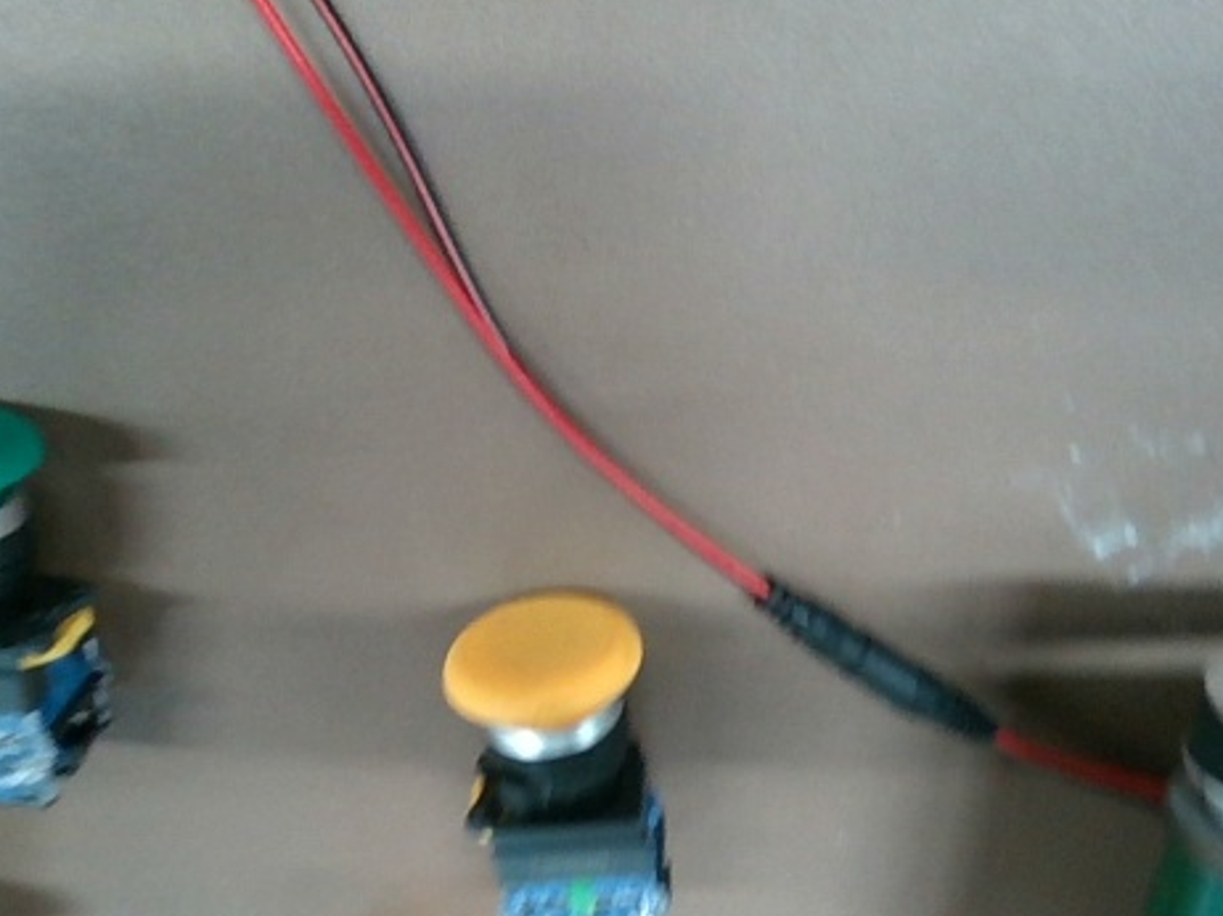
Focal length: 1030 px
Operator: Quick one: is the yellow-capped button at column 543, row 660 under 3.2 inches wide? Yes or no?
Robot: Yes
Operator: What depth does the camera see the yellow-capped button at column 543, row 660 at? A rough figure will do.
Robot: 20 centimetres, roughly.
